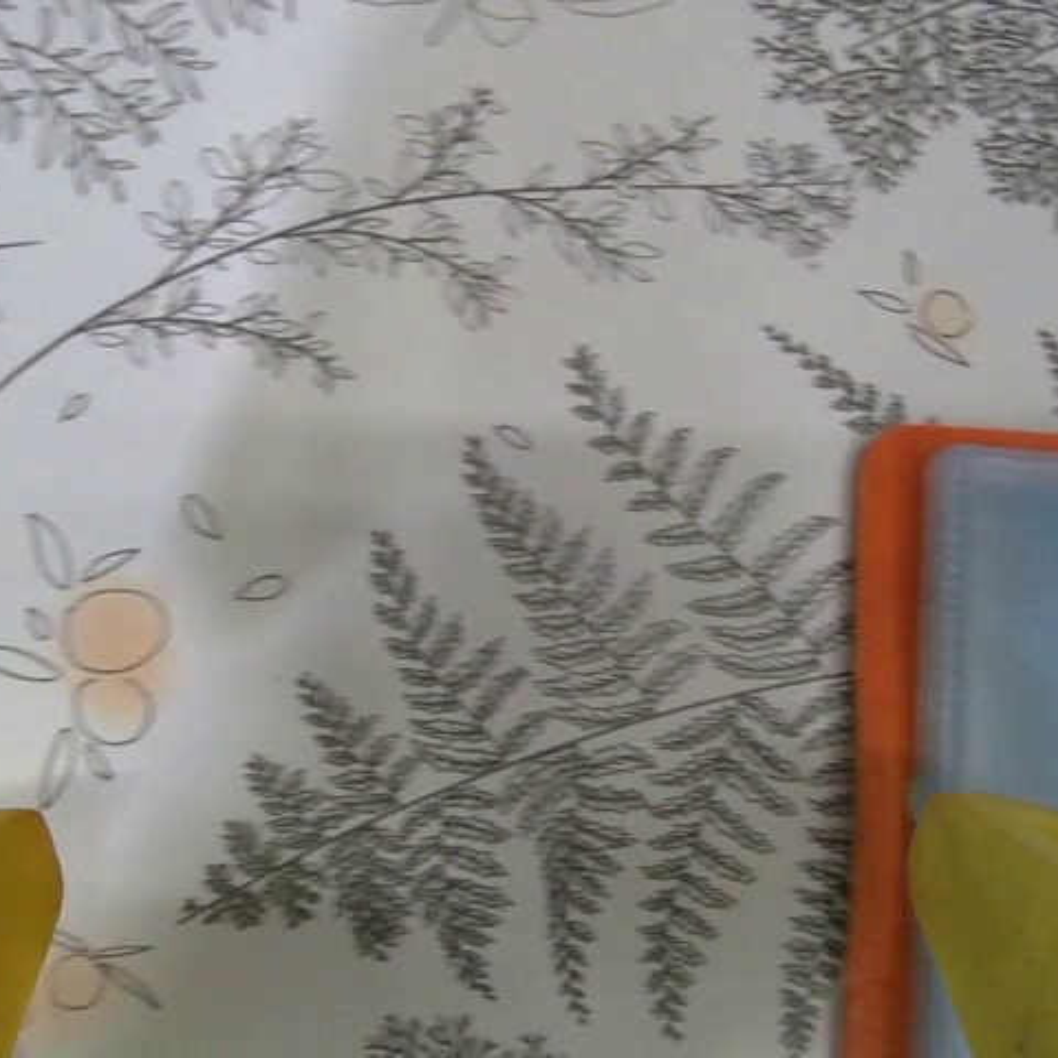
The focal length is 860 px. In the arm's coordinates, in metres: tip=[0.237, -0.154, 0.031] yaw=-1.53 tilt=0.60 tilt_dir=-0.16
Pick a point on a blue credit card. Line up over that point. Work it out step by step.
Blue credit card: at (1043, 556)
Spot straight below the gripper: (462, 811)
Offset right in the image: about 0.079 m
Offset up in the image: about 0.032 m
Image right, in the arm's axes = (cos(yaw), sin(yaw)) = (cos(-1.53), sin(-1.53)) = (0.041, -0.999)
Image up, in the arm's axes = (-sin(yaw), cos(yaw)) = (0.999, 0.041)
Move = offset right * image right + offset up * image up = 0.079 * (0.041, -0.999) + 0.032 * (0.999, 0.041) = (0.035, -0.078) m
Target = tip + move = (0.237, -0.154) + (0.035, -0.078) = (0.272, -0.232) m
Distance to move = sqrt(0.035^2 + (-0.078)^2) = 0.085 m
Lined up already (within 0.02 m)? 0.085 >= 0.02, so no
